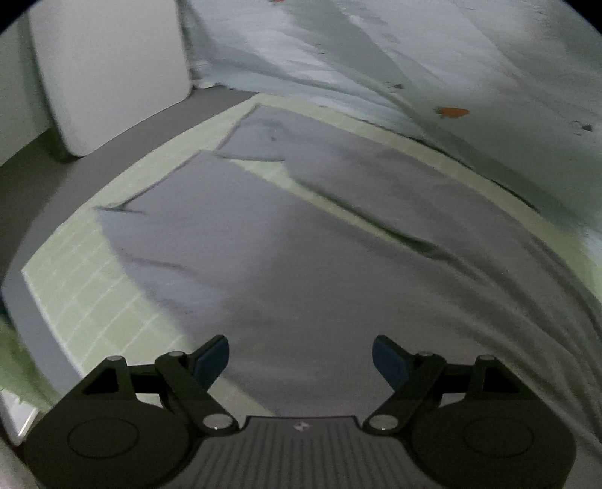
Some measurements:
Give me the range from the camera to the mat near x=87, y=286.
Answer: 11.2 inches.
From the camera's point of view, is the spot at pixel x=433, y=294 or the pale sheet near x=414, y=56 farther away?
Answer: The pale sheet near x=414, y=56.
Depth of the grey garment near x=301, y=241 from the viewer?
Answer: 13.5 inches.
